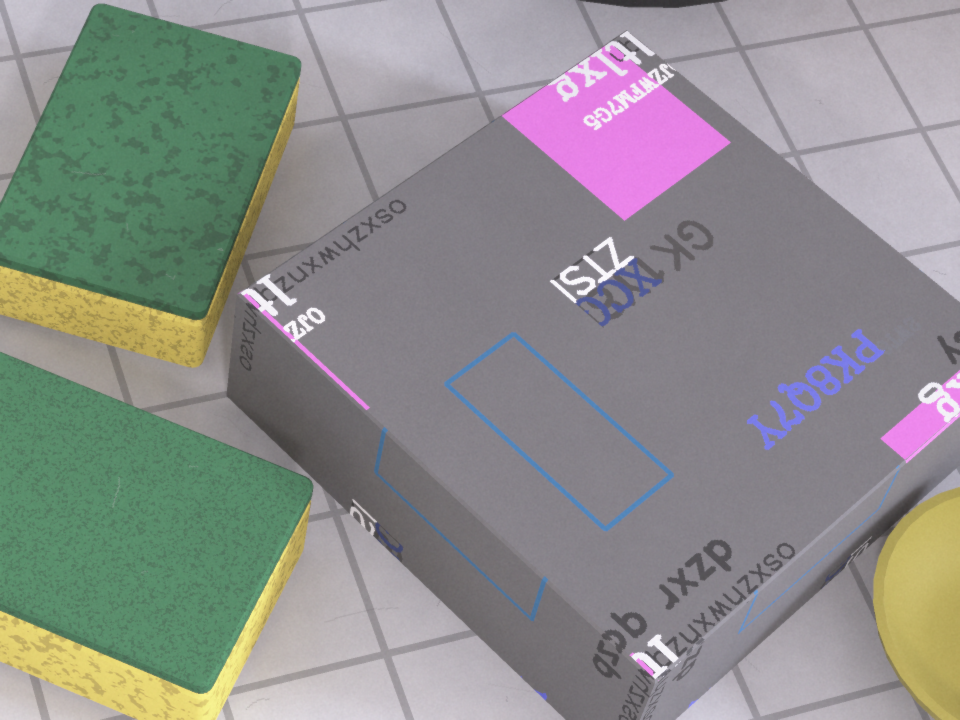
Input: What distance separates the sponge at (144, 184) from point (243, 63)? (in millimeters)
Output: 58mm.
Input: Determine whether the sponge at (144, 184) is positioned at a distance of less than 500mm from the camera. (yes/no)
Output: No.
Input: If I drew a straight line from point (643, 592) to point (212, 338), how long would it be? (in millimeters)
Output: 167mm.
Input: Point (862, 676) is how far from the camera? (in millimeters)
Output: 705mm.
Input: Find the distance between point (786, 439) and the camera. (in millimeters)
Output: 685mm.
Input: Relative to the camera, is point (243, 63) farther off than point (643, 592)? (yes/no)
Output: Yes.
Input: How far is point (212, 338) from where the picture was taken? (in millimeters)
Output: 741mm.
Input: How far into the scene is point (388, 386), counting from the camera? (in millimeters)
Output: 677mm.
